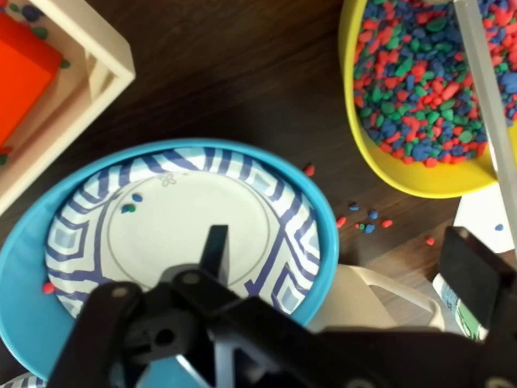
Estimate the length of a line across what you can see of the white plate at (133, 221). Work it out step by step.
True size ≈ 13.8 cm
Edge pixels: (49, 233), (316, 229)
Size in pixels = sqrt((316 - 49)^2 + (233 - 229)^2) = 267 px
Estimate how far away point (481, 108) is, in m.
0.220
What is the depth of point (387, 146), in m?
0.226
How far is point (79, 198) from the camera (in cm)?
18.7
